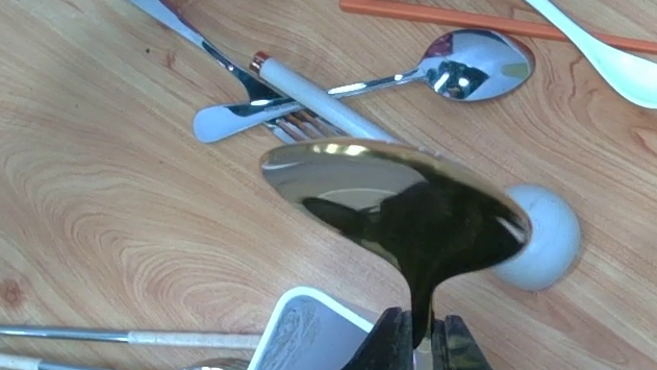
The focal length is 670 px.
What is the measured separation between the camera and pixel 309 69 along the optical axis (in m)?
0.347

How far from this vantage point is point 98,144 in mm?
366

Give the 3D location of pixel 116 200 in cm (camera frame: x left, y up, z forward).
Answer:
(10.5, -0.9, 35.6)

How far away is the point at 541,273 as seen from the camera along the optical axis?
10.83 inches

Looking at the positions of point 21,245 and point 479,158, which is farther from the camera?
point 21,245

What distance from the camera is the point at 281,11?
0.358 m

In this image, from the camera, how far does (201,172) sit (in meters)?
0.349

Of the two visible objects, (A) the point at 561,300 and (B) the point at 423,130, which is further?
(B) the point at 423,130

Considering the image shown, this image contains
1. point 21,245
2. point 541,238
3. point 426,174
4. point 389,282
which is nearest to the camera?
point 426,174

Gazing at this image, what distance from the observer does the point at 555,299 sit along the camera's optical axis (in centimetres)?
29.2

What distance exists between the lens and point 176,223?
0.346 meters

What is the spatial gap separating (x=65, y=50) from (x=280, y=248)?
161 millimetres

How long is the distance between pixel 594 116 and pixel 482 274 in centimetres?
9.2

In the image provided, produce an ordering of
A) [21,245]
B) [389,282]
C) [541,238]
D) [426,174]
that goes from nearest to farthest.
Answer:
1. [426,174]
2. [541,238]
3. [389,282]
4. [21,245]

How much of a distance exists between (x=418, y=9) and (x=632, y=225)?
0.147m

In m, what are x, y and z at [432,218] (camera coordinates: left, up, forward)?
(-0.019, -0.006, 0.119)

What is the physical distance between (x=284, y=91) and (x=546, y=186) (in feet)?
0.433

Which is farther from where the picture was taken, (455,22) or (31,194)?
(31,194)

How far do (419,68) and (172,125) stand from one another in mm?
128

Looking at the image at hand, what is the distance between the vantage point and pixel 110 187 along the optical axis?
0.359 meters

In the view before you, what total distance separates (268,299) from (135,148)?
0.105 m

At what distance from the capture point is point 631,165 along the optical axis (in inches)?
11.71

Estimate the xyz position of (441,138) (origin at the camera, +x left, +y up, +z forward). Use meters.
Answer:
(-0.055, 0.022, 0.322)
